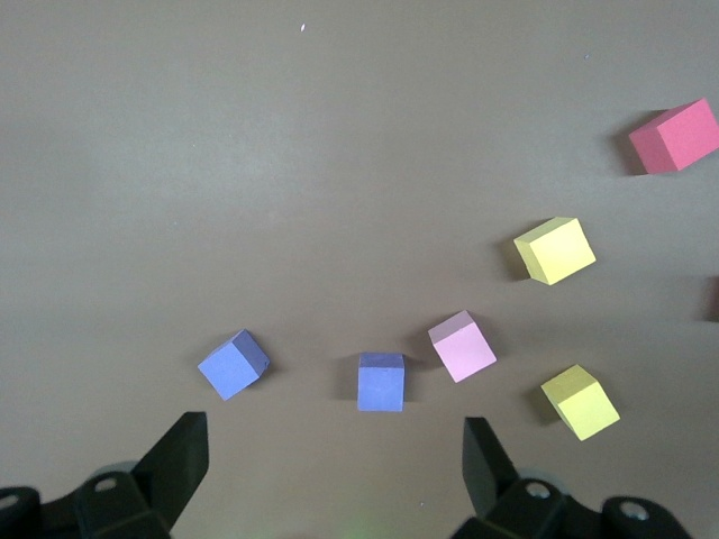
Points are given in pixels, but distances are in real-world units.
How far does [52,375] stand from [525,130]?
0.753 metres

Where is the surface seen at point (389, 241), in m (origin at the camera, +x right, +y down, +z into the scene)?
(0.035, -0.044, 0.591)

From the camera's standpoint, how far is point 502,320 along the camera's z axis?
0.604m

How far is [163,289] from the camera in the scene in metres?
0.611

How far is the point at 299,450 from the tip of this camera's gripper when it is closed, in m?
0.527

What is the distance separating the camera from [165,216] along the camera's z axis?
0.594m

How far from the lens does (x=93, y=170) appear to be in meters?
0.586

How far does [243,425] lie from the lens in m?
0.641

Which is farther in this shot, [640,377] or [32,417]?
[32,417]

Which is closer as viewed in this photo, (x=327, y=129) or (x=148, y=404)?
(x=327, y=129)

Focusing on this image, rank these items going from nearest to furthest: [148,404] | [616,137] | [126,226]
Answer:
[616,137] → [126,226] → [148,404]

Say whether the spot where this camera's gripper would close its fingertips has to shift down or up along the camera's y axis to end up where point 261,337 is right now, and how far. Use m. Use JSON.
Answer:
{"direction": "down", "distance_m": 0.027}

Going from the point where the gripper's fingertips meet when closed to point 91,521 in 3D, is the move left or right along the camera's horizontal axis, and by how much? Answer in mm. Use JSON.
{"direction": "left", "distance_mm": 46}

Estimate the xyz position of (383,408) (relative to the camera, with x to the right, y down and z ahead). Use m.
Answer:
(0.027, 0.174, 0.567)

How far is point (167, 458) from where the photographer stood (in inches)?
4.75

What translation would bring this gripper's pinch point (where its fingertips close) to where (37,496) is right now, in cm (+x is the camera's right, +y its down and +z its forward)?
(-6.8, -0.8, -6.0)

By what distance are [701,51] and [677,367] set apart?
41.5 cm

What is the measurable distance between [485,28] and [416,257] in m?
0.303

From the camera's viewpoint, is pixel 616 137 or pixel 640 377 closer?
pixel 616 137

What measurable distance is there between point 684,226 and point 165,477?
67.5 centimetres

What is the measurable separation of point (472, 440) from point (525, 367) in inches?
20.52

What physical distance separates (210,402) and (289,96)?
44.5 cm

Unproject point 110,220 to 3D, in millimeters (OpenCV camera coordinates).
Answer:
(-349, -74, 597)

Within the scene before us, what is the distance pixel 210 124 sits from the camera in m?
0.572

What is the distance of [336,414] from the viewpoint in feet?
2.077

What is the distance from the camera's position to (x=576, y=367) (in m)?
0.603

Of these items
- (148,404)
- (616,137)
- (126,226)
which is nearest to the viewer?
(616,137)
